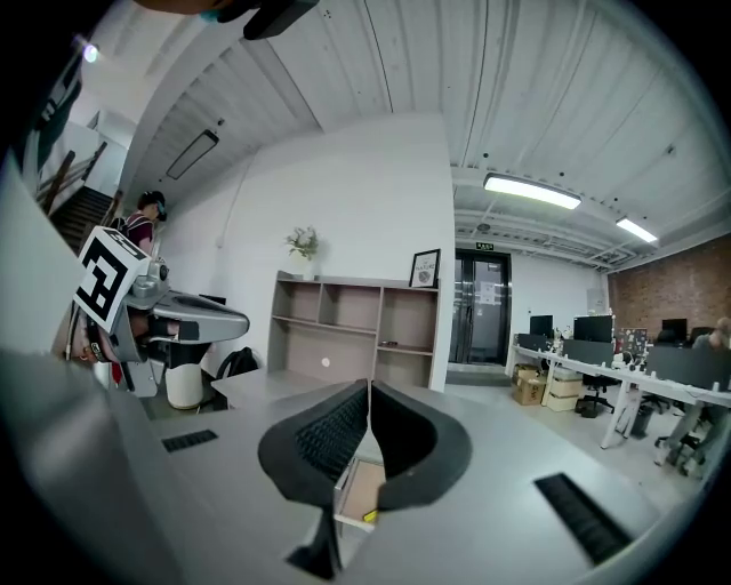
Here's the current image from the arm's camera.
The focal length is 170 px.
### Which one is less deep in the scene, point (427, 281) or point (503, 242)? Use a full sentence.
Between point (427, 281) and point (503, 242), the one that comes first in depth is point (427, 281).

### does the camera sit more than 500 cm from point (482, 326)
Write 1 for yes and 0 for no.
0

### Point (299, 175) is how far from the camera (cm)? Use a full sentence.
Seen from the camera, point (299, 175) lies at a depth of 126 cm.

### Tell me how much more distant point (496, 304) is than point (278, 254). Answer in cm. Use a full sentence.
With point (278, 254) set to zero depth, point (496, 304) sits at 214 cm.

